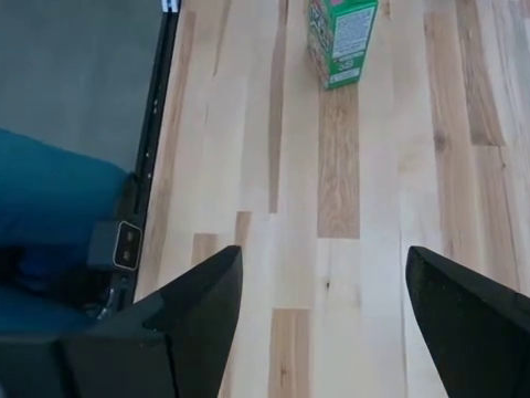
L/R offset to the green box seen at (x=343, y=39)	0.04m right
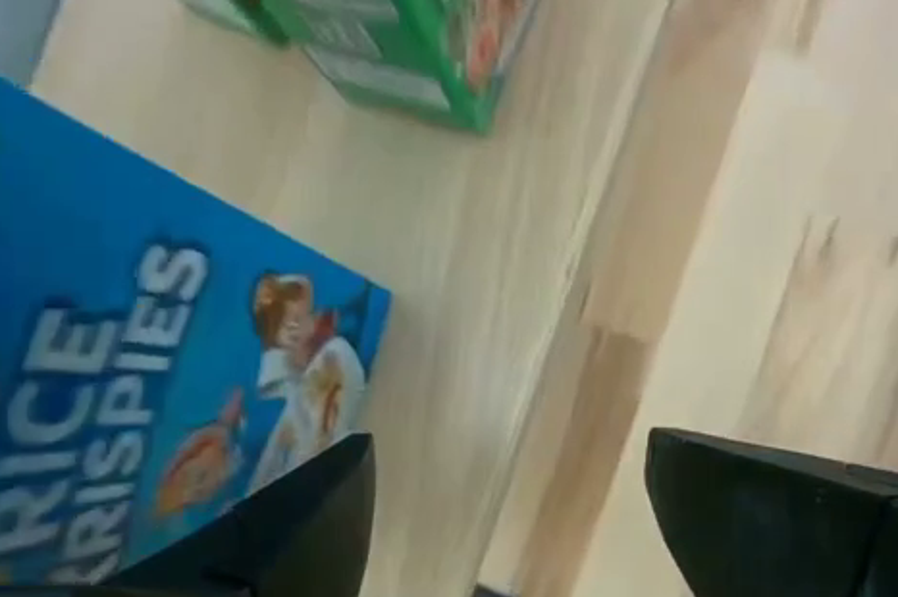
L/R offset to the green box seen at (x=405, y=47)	0.02m left
